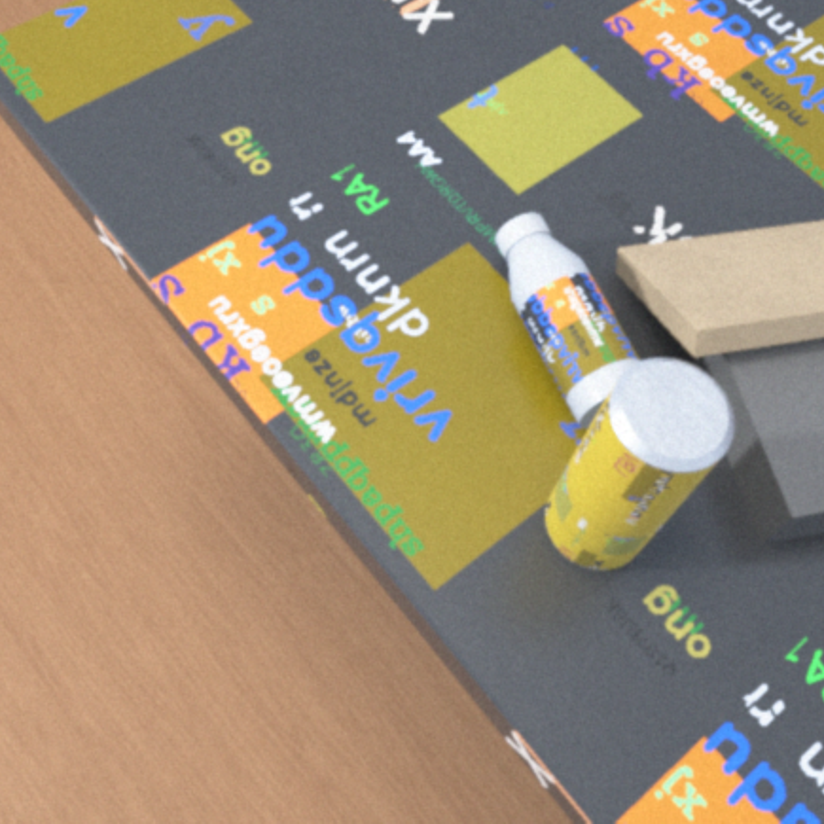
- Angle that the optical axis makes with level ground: 63 degrees
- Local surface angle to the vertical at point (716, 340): 30 degrees
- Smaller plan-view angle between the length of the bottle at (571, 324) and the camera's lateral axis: 67 degrees
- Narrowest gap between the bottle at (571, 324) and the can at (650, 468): 2.4 centimeters
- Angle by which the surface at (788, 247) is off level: 30 degrees
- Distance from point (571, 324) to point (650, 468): 14.6 centimeters
